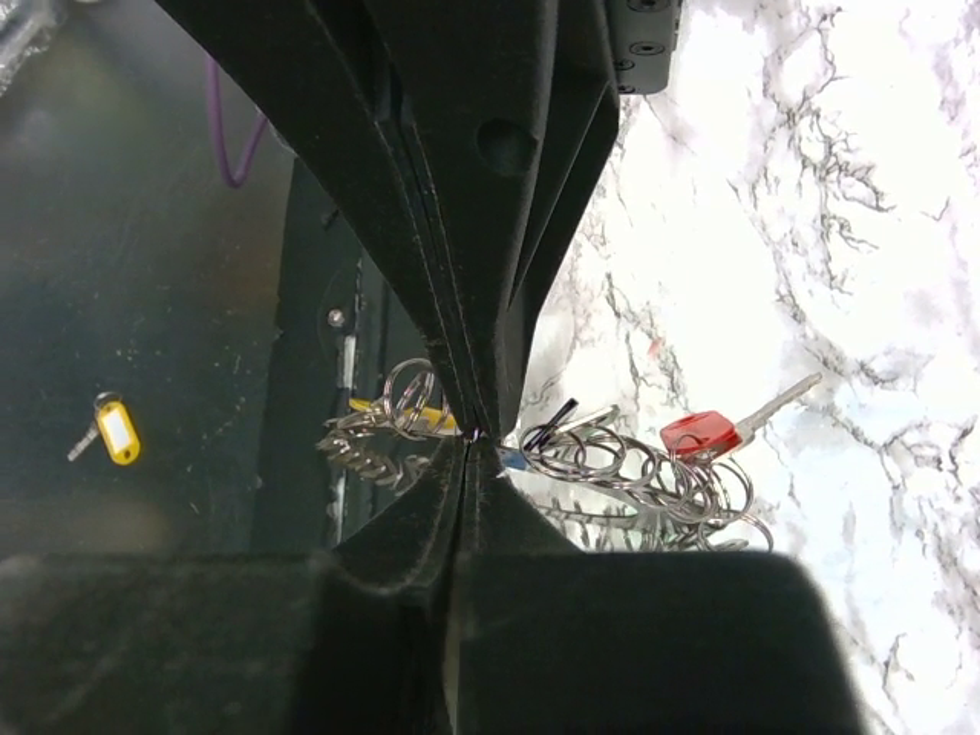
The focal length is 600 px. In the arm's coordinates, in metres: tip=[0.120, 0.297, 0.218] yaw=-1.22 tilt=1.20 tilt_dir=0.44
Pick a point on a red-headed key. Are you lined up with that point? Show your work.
Red-headed key: at (723, 437)
Where the gripper would land if lowered straight down: (561, 515)
Gap right in the picture ≈ 0.067 m
Gap up in the picture ≈ 0.009 m
Picture right, in the arm's axes = (cos(yaw), sin(yaw)) = (cos(-1.22), sin(-1.22)) = (0.344, -0.939)
Picture up, in the arm's axes = (-sin(yaw), cos(yaw)) = (0.939, 0.344)
Move = gap right × picture right + gap up × picture up = 0.067 × (0.344, -0.939) + 0.009 × (0.939, 0.344) = (0.031, -0.060) m
Target = tip + move = (0.120, 0.297) + (0.031, -0.060) = (0.151, 0.237) m
Length of the move = √(0.031² + (-0.060)²) = 0.068 m
Lined up (within 0.02 m)? 0.068 ≥ 0.02, so no
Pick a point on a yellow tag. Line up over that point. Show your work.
Yellow tag: at (114, 420)
Where the gripper would land if lowered straight down: (561, 515)
Gap right in the picture ≈ -0.317 m
Gap up in the picture ≈ 0.074 m
Picture right, in the arm's axes = (cos(yaw), sin(yaw)) = (cos(-1.22), sin(-1.22)) = (0.344, -0.939)
Picture up, in the arm's axes = (-sin(yaw), cos(yaw)) = (0.939, 0.344)
Move = gap right × picture right + gap up × picture up = -0.317 × (0.344, -0.939) + 0.074 × (0.939, 0.344) = (-0.040, 0.323) m
Target = tip + move = (0.120, 0.297) + (-0.040, 0.323) = (0.080, 0.620) m
Length of the move = √((-0.040)² + 0.323²) = 0.325 m
Lined up to begin with (within 0.02 m)? 0.325 ≥ 0.02, so no
